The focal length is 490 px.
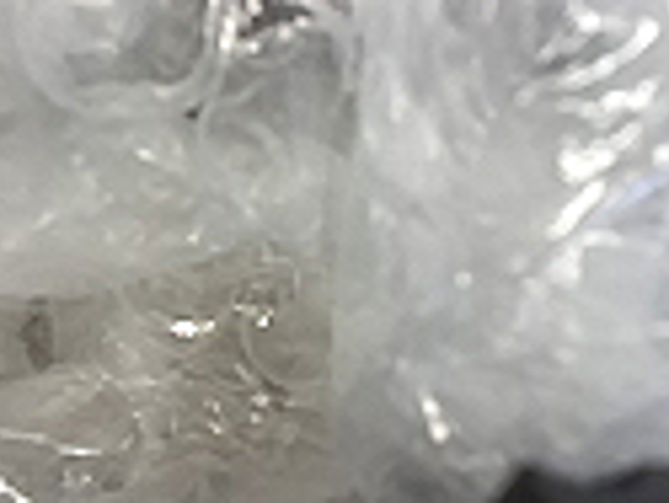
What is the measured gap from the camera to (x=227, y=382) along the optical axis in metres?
0.19

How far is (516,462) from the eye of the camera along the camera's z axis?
9.0cm

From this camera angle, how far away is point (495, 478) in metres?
0.10

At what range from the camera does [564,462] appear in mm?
89

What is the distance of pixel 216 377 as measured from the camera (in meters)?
0.19

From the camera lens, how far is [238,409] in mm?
190

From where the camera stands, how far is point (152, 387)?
187 mm

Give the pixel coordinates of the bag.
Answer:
[484,254]
